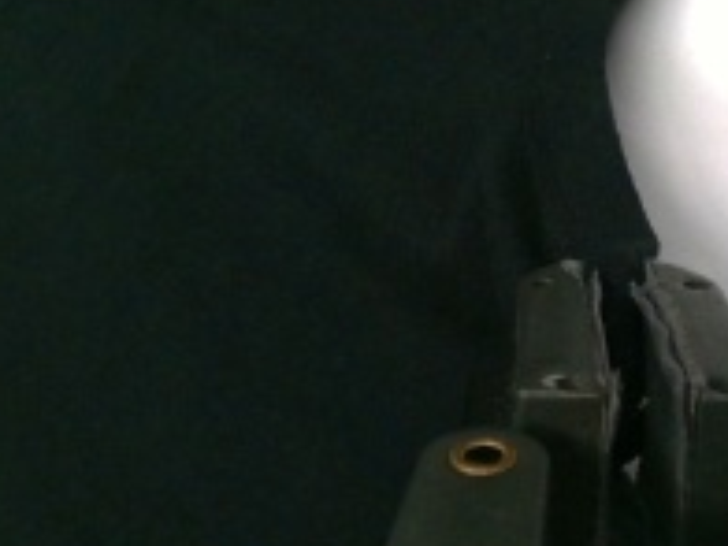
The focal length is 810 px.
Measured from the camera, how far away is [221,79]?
0.737 feet

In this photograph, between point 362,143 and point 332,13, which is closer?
point 362,143

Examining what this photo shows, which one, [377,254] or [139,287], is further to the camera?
[139,287]

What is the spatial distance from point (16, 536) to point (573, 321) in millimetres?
136

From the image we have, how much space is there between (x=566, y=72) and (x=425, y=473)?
12.9 cm

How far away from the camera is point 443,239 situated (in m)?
0.17

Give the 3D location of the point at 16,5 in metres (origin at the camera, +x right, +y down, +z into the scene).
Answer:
(-0.110, -0.087, 0.289)

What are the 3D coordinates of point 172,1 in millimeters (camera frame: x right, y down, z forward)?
(-54, -80, 252)

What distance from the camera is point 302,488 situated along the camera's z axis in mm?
151

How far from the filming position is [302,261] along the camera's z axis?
0.597ft

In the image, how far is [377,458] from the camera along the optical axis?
0.478 feet

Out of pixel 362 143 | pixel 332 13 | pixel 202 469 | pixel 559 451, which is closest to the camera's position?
pixel 559 451

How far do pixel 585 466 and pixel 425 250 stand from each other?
95mm

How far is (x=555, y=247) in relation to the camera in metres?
0.15

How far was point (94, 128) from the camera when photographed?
0.777 feet

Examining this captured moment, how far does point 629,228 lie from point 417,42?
84mm

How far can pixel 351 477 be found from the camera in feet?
0.48

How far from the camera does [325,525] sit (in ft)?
0.46

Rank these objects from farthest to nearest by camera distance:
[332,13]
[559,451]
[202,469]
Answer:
[332,13] → [202,469] → [559,451]

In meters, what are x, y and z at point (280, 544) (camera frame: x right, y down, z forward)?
(-0.013, 0.047, 0.144)

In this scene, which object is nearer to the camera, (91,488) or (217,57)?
(91,488)

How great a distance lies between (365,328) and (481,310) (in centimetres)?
2.6

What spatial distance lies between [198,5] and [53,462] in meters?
0.13
